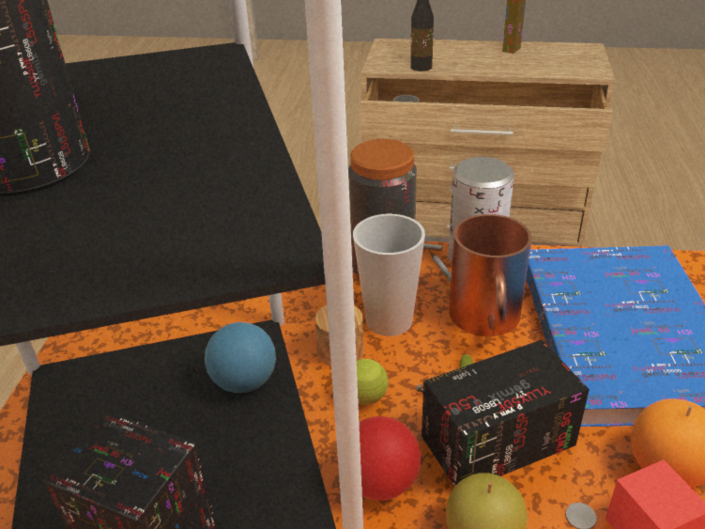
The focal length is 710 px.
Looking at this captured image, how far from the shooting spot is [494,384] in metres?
0.594

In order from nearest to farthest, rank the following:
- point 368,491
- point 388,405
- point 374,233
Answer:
point 368,491 < point 388,405 < point 374,233

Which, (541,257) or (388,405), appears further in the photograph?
(541,257)

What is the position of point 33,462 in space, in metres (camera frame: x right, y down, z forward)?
(-0.281, 0.174, 0.629)

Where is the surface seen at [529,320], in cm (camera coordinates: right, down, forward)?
(19.0, 6.0, 76.4)

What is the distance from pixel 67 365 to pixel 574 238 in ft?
5.659

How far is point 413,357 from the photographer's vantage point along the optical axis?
726 millimetres

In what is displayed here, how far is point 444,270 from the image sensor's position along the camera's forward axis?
830 mm

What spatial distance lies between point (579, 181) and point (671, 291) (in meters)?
1.223

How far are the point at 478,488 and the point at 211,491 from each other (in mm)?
223

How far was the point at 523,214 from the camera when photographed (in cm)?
213.0

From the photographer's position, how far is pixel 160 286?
33.2 centimetres

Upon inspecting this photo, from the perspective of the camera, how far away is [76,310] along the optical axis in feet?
1.048

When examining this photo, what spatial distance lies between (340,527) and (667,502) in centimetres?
24.9

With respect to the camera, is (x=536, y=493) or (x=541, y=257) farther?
(x=541, y=257)

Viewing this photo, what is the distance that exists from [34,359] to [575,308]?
1.816 ft

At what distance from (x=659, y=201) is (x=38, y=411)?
241.6 centimetres

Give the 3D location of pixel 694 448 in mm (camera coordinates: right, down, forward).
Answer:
(265, 143, 554)

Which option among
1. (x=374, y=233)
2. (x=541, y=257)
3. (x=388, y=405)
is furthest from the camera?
(x=541, y=257)

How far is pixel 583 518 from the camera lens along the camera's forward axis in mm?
571

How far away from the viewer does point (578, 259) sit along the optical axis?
2.650 feet

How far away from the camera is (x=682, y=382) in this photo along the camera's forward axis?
653 mm
